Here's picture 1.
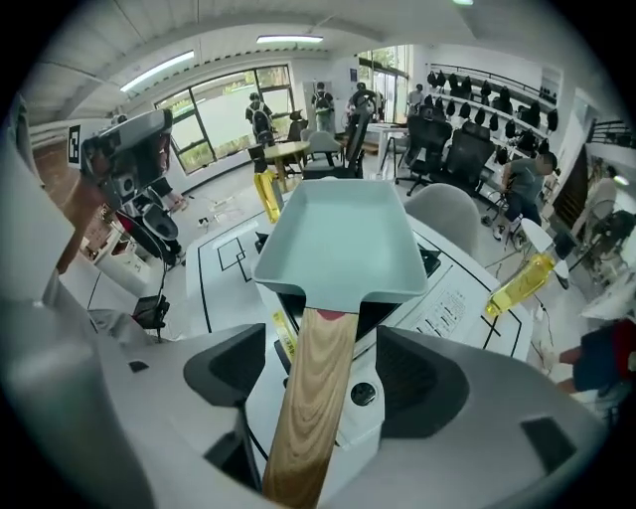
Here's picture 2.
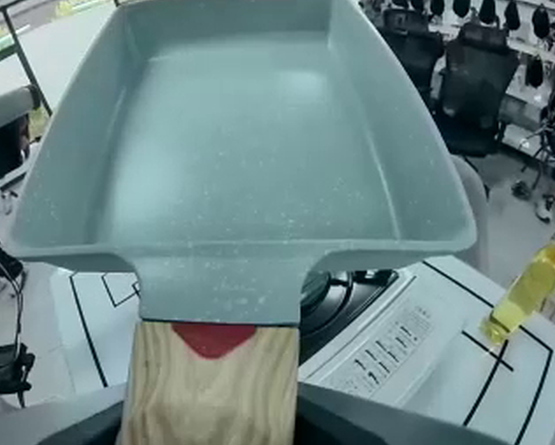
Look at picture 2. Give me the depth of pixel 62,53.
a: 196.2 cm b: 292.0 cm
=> b
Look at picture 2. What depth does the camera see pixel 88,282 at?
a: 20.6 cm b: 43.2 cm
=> b
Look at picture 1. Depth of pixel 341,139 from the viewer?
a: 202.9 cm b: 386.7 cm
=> b
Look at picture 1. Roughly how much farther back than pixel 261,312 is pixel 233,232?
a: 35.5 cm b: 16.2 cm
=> b
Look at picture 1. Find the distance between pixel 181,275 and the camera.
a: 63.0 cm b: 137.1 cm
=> b
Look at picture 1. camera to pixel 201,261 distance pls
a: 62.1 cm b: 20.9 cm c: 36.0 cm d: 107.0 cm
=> c
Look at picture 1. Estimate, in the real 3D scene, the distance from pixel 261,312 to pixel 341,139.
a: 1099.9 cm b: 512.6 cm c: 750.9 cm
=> b
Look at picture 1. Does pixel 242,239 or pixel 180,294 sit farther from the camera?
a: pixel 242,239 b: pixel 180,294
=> b
